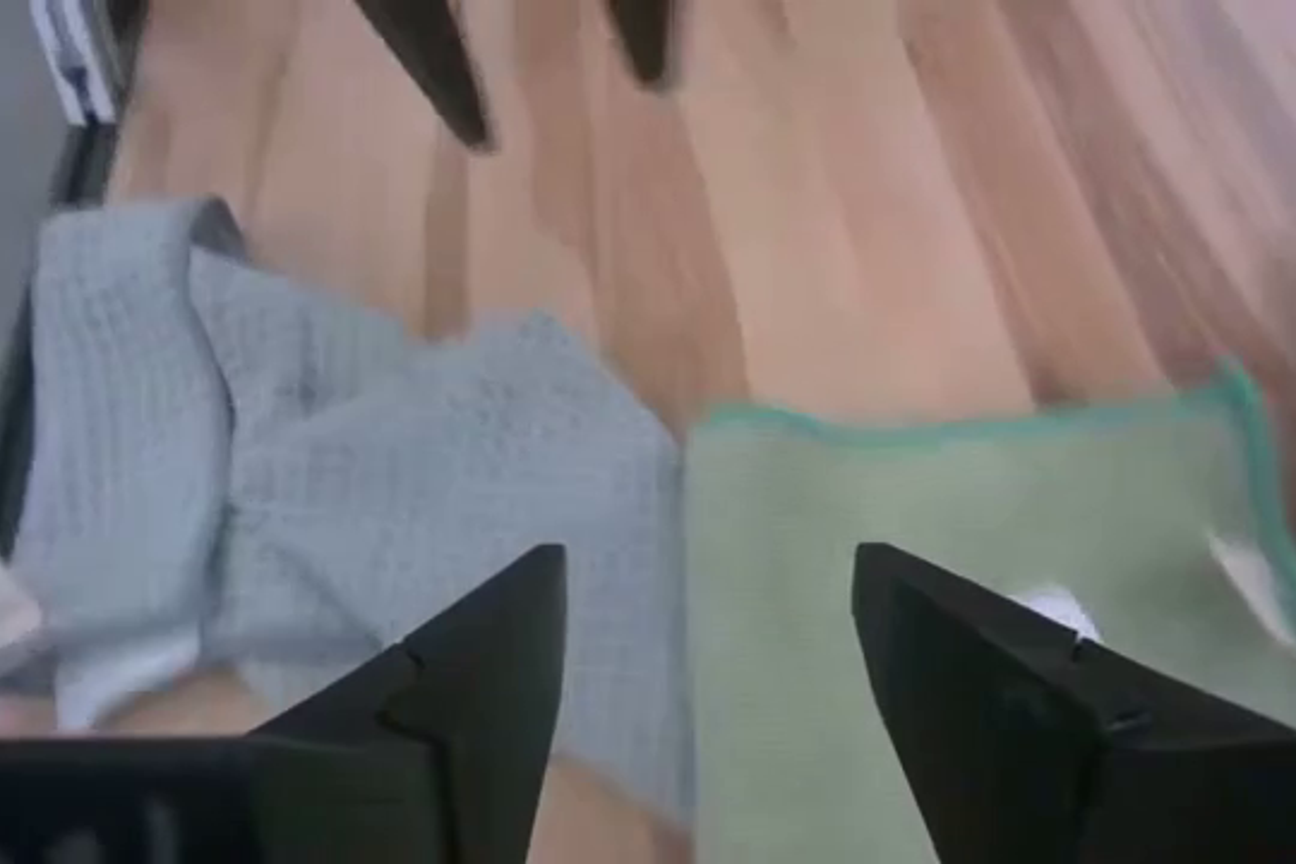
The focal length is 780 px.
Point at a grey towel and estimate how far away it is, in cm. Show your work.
Position in the image: (301, 469)
Edges: (36, 448), (677, 545)
Size in the image = sqrt((677 - 36)^2 + (545 - 448)^2) = 648 px
True size: about 20.6 cm
Depth = focal length * true size / size in the image = 780 * 20.6 / 648 = 24.8 cm
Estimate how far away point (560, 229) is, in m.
0.284
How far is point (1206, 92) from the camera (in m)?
0.299
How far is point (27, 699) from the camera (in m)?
0.222
